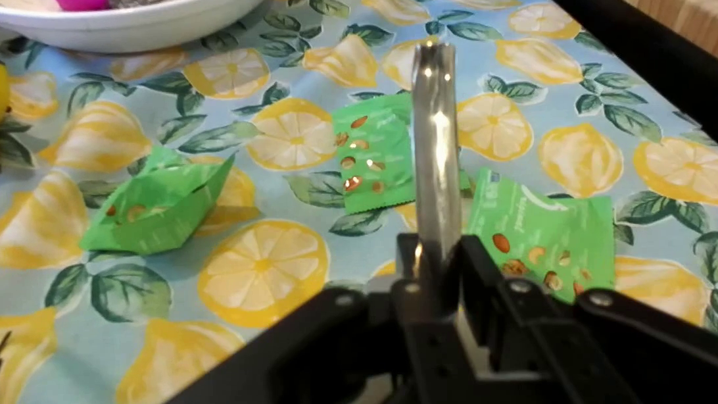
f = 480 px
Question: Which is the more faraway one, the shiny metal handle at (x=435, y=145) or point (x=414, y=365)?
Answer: shiny metal handle at (x=435, y=145)

